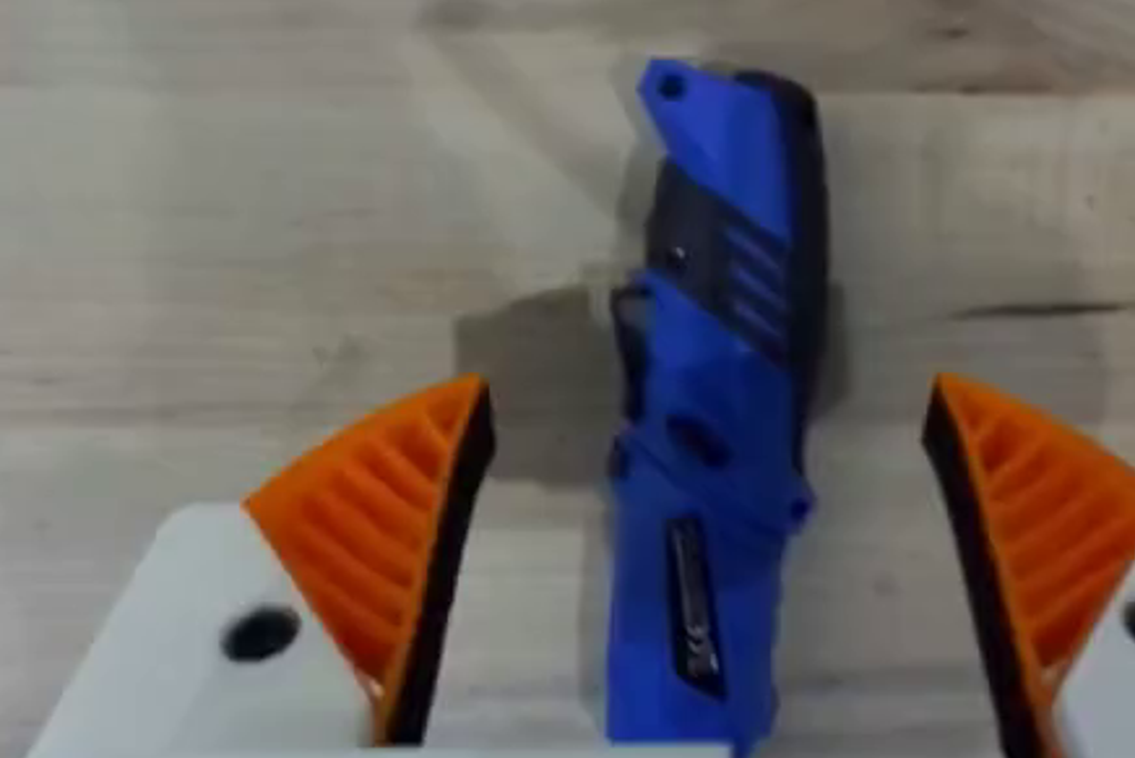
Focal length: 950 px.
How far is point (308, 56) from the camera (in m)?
0.256
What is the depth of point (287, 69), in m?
0.256
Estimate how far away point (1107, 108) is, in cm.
27.1
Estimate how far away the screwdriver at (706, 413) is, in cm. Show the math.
True size ≈ 4.6 cm
Opposite edges: (624, 407), (806, 422)
Size in the image = √((806 − 624)² + (422 − 407)²) = 183 px
Depth = focal length × true size ÷ size in the image = 950 × 4.6 ÷ 183 = 23.9 cm
